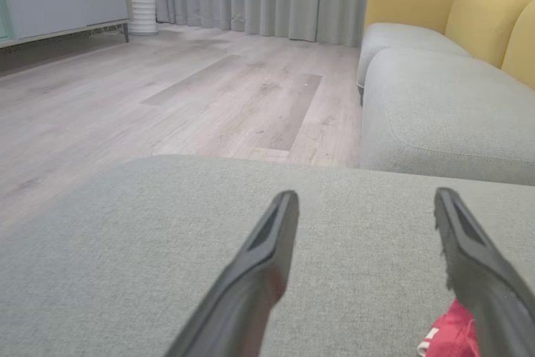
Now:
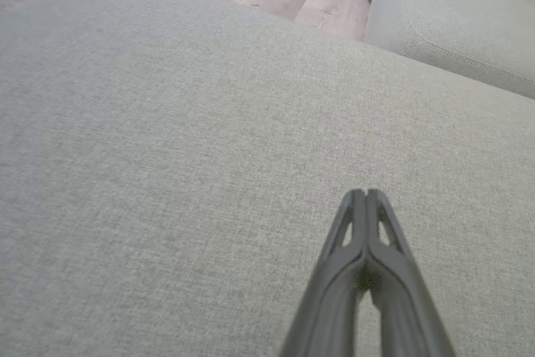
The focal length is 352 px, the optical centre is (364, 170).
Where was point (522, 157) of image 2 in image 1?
[512, 263]
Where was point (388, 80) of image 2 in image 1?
[373, 210]
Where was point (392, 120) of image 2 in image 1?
[379, 254]
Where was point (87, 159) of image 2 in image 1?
out of view
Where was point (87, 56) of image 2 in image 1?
[103, 253]
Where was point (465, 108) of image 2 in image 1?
hidden
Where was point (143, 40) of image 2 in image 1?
[151, 224]
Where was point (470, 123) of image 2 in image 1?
hidden
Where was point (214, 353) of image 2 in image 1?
out of view
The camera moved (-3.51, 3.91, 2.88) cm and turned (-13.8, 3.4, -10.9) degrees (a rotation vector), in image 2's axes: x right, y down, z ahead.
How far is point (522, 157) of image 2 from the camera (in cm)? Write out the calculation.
Same point in image 1: (512, 263)
Lens distortion: small
With the camera's turn undone = (512, 263) rotated by (13.8, -3.4, 10.9) degrees = (472, 198)
Parallax in x = 472 - 522 = -50 px
Pixels from centre = 472 - 364 = 108 px
Depth = (focal length × move right - pixels from centre × move ahead) / parallax = (352 × (-3.51) - 108 × 2.88) / (-50) = (-1235.52 - 311.04) / (-50) = -1546.56 / (-50) = 30.9 cm
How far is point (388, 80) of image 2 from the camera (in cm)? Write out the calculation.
Same point in image 1: (373, 210)
Lens distortion: small
With the camera's turn undone = (373, 210) rotated by (13.8, -3.4, 10.9) degrees = (352, 124)
Parallax in y = 124 - 80 = 44 px
Pixels from centre = 124 - 170 = -46 px
Depth = (focal length × move down - pixels from centre × move ahead) / parallax = (352 × 3.91 - (-46) × 2.88) / 44 = (1376.32 - (-132.48)) / 44 = 1508.8 / 44 = 34.3 cm
